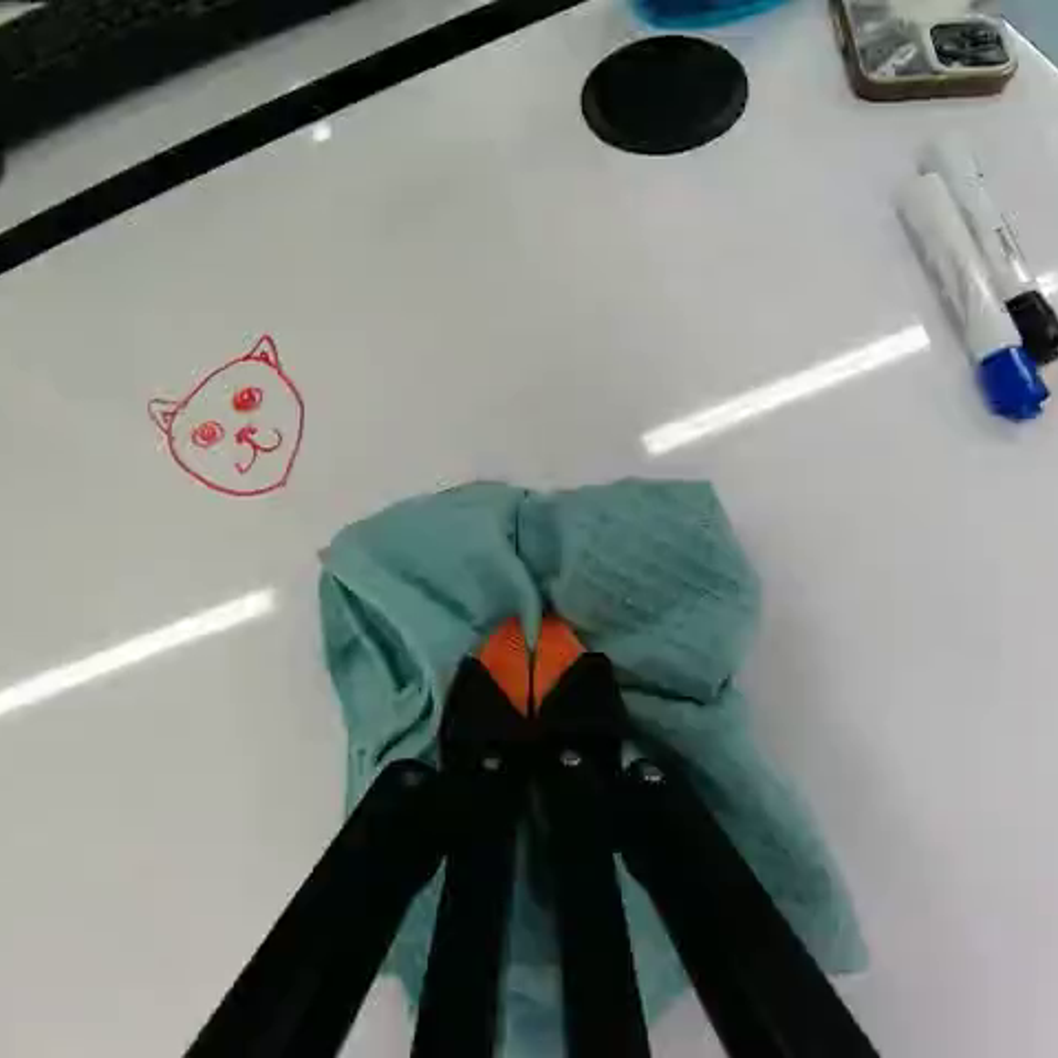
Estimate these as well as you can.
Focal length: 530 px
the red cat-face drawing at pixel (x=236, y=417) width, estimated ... 2.8 inches
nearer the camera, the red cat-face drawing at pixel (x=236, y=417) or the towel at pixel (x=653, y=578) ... the towel
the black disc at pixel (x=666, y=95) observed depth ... 11.3 inches
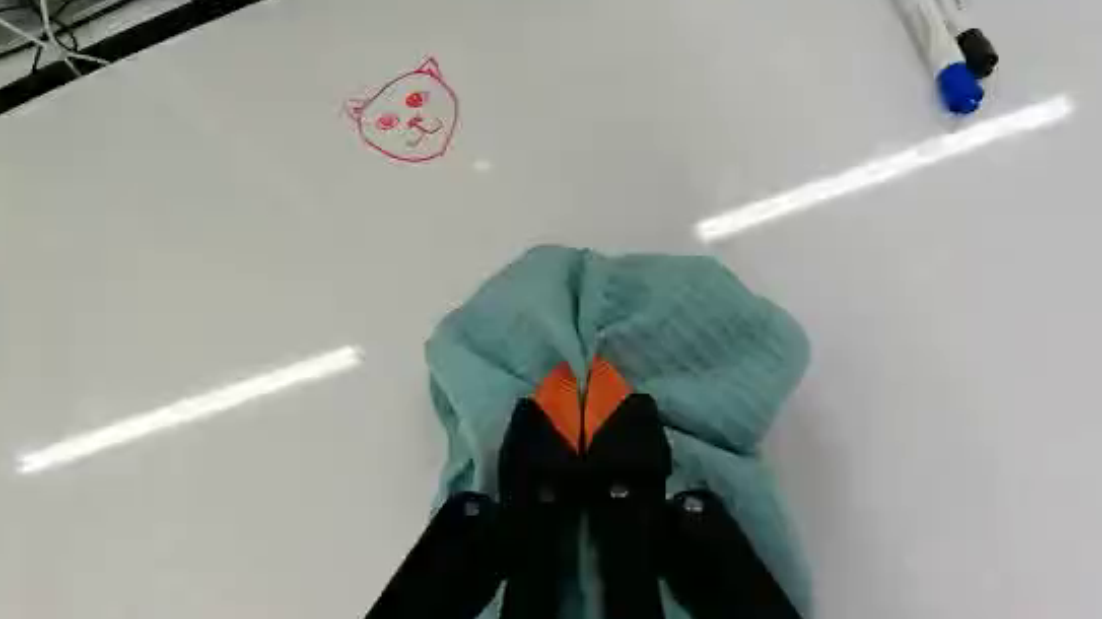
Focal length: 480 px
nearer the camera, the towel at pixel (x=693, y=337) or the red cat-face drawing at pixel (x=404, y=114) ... the towel
